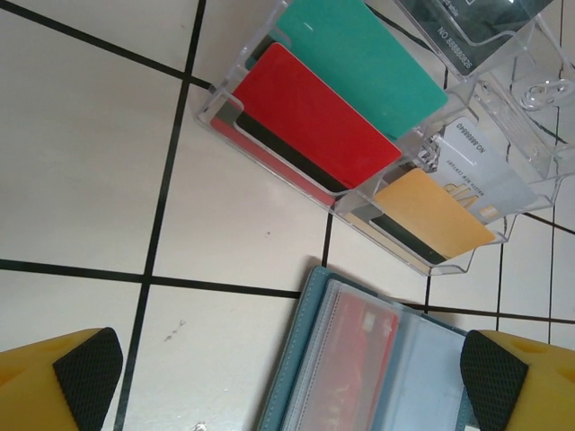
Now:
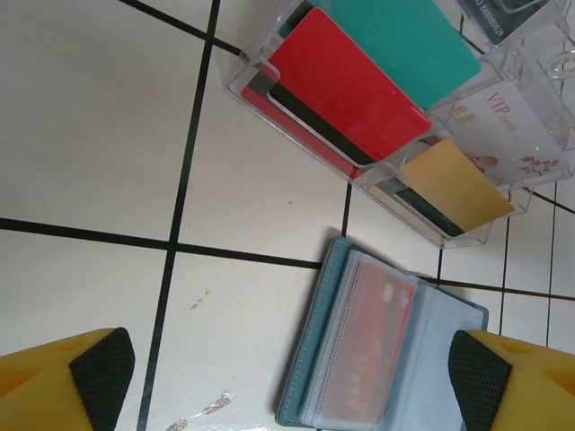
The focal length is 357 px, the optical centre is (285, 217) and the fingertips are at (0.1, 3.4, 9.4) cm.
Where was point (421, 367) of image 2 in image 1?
[405, 397]
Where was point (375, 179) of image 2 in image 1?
[349, 206]
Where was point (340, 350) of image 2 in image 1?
[317, 381]
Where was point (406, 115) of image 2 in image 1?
[374, 144]
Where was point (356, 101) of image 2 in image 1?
[322, 130]
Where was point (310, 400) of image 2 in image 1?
out of view
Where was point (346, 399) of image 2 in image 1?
[324, 430]
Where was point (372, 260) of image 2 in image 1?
[351, 290]
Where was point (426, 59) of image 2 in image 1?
[391, 91]
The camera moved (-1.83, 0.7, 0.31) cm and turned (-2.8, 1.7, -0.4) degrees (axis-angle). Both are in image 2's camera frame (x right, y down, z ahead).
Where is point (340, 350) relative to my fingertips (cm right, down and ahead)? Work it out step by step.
In image 1: (317, 381)
Lens distortion: small
Without the rotation = (317, 381) rotated by (2.8, -1.7, 0.4) degrees = (305, 360)
Shift in x = 305 - 340 = -35 px
Pixels from centre = 305 - 285 = 20 px
Depth = (focal length * move right - pixels from centre * move ahead) / shift = (357 * (-1.83) - 20 * 0.31) / (-35) = (-653.31 - 6.2) / (-35) = -659.51 / (-35) = 18.8 cm
Right of the camera = (x - centre x) * depth / focal length = (340 - 285) * 18.8 / 357 = 2.9 cm
Down from the camera = (y - centre y) * depth / focal length = (350 - 217) * 18.8 / 357 = 7.0 cm
Offset = (right, down, depth) - fingertips = (2.9, 7.0, 18.8) - (0.1, 3.4, 9.4) = (2.8, 3.6, 9.4) cm
Is that point where the fingertips would close? no
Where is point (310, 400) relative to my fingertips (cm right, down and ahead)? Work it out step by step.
In image 1: out of view, so can't triangulate
Estimated depth ≈ 18.3 cm
Right of the camera = (x - centre x) * depth / focal length = (310 - 285) * 18.3 / 357 = 1.3 cm
Down from the camera = (y - centre y) * depth / focal length = (400 - 217) * 18.3 / 357 = 9.4 cm
Offset = (right, down, depth) - fingertips = (1.3, 9.4, 18.3) - (0.1, 3.4, 9.4) = (1.2, 6.0, 8.9) cm
Is that point where the fingertips would close? no
